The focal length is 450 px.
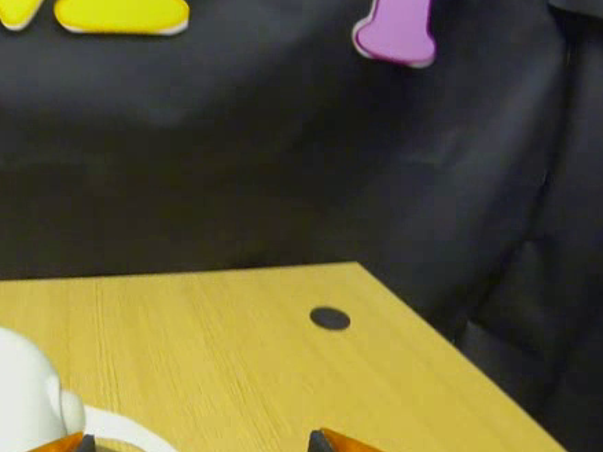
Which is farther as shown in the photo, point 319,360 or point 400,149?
point 400,149

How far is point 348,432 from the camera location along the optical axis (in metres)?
0.357

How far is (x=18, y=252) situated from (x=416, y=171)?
574 millimetres

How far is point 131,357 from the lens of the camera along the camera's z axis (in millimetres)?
391

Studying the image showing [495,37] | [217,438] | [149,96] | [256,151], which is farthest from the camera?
[495,37]

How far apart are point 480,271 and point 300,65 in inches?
23.00

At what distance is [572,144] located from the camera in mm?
727

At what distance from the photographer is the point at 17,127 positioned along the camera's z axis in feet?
1.264

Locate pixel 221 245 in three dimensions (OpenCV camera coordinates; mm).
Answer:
(-103, 28, 561)

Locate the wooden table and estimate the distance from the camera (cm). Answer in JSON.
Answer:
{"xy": [228, 362], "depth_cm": 42.0}

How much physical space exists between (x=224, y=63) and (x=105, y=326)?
363 millimetres

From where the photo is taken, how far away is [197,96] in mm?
467

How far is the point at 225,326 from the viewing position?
475 mm

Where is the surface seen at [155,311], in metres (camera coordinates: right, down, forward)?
(-0.166, 0.112, 0.471)

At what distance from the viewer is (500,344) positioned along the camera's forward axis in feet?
2.712

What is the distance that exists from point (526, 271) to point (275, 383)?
63.4 cm

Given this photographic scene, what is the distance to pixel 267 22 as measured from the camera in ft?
1.528

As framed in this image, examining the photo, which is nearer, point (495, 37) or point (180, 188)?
point (180, 188)
